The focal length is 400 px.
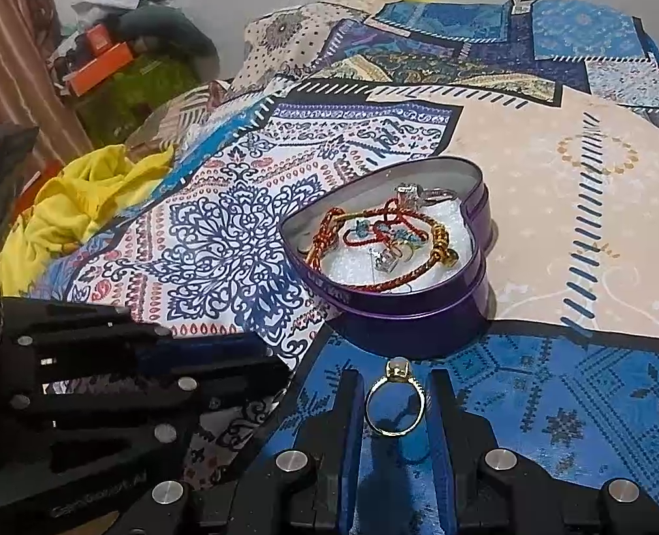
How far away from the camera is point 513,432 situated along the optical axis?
0.376 ft

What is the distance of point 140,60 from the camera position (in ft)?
4.601

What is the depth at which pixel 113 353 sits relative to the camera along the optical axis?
0.147m

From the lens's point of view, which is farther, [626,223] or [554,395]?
[626,223]

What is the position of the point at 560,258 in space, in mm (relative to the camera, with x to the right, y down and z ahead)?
(102, -5, 159)

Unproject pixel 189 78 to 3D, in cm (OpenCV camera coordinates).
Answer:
(-67.7, -87.6, 166.3)

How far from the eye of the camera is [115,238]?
0.816 ft

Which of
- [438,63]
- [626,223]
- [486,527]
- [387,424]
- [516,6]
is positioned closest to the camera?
[486,527]

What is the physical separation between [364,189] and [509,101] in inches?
6.71

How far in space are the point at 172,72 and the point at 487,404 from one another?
1.882m

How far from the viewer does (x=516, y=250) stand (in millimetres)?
173

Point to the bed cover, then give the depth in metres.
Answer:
(629, 218), 0.158 metres

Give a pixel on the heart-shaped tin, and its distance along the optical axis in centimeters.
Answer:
[469, 303], 13.9 centimeters

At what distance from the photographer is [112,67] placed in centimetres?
131.1

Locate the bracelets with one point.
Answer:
(385, 238)

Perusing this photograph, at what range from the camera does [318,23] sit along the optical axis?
59.6 centimetres

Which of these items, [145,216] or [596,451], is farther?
[145,216]

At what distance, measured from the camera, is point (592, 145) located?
0.211 m

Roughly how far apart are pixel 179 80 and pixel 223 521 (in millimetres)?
1913

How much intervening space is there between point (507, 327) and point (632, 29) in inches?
26.58
